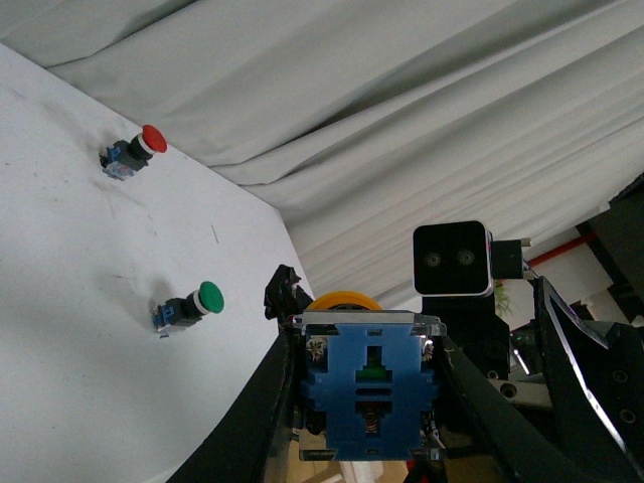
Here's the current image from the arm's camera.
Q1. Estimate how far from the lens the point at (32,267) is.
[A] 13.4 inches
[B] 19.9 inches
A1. [A]

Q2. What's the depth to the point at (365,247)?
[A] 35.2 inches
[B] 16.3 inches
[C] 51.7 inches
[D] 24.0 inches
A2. [C]

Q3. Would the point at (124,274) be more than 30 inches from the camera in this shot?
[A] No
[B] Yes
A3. [A]

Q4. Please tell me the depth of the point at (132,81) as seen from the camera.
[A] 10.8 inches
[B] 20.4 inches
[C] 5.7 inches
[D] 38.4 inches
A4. [B]

